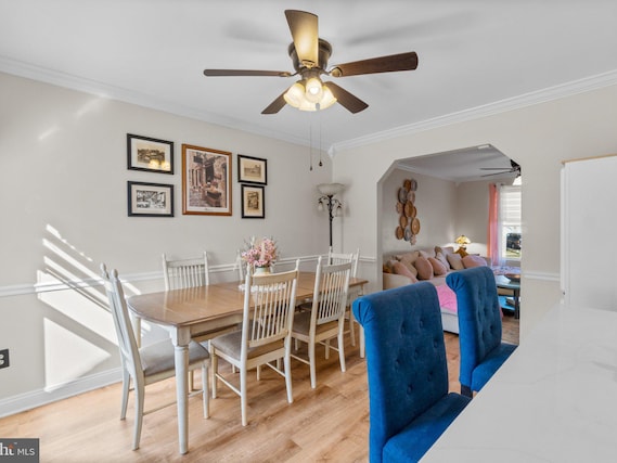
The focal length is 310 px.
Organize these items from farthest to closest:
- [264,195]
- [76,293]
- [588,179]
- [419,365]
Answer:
[264,195], [76,293], [588,179], [419,365]

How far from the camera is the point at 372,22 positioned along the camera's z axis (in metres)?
1.74

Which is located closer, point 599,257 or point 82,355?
point 599,257

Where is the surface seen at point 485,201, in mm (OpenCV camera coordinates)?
(3834, -658, 6609)

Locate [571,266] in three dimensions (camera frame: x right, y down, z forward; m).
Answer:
(1.76, 0.23, 2.03)

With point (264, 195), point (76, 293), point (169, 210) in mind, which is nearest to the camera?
point (76, 293)

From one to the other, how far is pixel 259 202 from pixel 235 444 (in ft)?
7.71

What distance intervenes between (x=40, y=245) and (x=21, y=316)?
51 cm

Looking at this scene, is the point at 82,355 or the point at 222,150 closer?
the point at 82,355

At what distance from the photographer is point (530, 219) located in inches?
106

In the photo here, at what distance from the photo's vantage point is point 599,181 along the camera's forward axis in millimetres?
1928

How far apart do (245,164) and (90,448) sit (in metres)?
2.65

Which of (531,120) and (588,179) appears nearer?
(588,179)

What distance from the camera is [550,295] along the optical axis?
2637 millimetres

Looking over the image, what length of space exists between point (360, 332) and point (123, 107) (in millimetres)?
3071

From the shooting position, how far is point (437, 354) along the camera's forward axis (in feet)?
4.25

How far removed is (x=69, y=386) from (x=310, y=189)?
3109mm

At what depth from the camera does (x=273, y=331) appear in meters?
2.13

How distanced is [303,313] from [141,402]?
1.43 metres

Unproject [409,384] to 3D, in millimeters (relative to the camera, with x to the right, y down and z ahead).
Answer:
(380, 575, 1150)

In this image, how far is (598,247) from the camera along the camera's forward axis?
6.34 feet

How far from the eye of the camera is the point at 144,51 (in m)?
2.04

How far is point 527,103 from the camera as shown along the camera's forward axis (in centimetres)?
270
